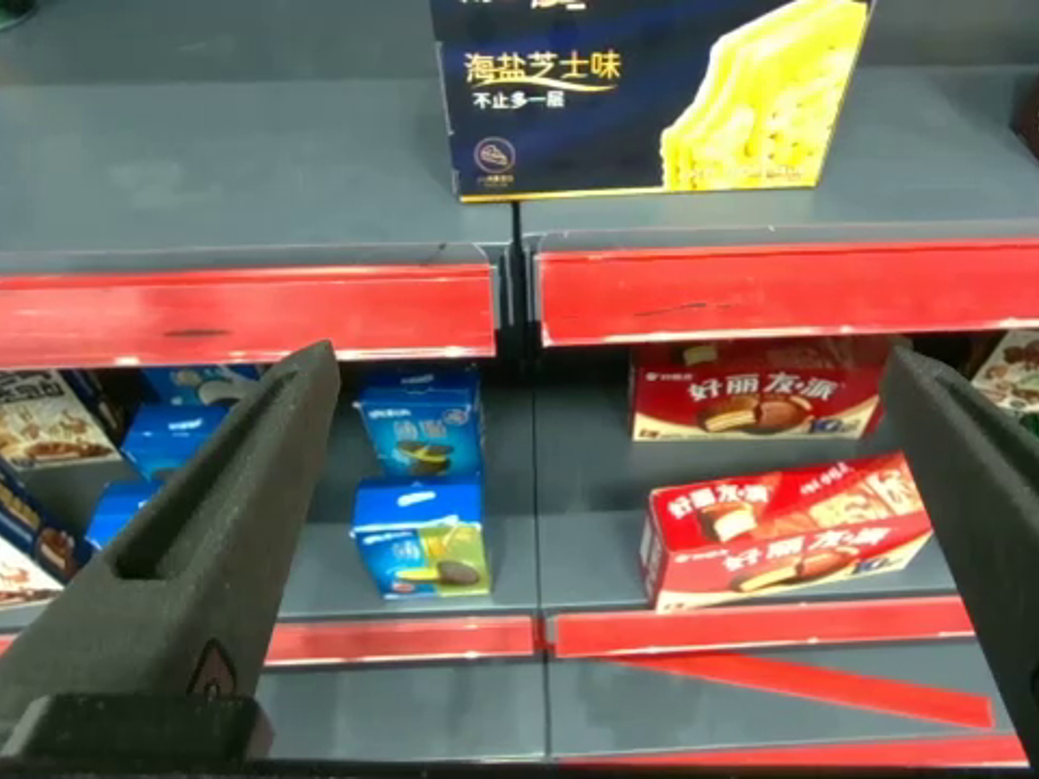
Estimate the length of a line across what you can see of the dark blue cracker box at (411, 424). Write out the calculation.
True size: about 9.0 cm
Opposite edges: (366, 424), (481, 424)
Apparent size = 481 - 366 = 115 px
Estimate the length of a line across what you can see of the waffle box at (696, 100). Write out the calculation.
True size: about 14.1 cm
Opposite edges: (444, 100), (843, 100)
Apparent size = 843 - 444 = 399 px
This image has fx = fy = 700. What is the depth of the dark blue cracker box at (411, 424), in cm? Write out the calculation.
Distance = focal length * true size / apparent size = 700 * 9.0 / 115 = 54.8 cm
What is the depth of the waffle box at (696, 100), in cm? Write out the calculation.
Distance = focal length * true size / apparent size = 700 * 14.1 / 399 = 24.7 cm
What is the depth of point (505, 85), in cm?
23.8
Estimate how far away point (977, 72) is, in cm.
33.6
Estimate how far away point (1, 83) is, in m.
0.349
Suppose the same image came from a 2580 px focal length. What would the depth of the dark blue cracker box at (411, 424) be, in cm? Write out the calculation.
Distance = focal length * true size / apparent size = 2580 * 9.0 / 115 = 201.9 cm
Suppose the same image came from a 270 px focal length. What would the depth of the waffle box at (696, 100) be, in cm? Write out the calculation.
Distance = focal length * true size / apparent size = 270 * 14.1 / 399 = 9.5 cm
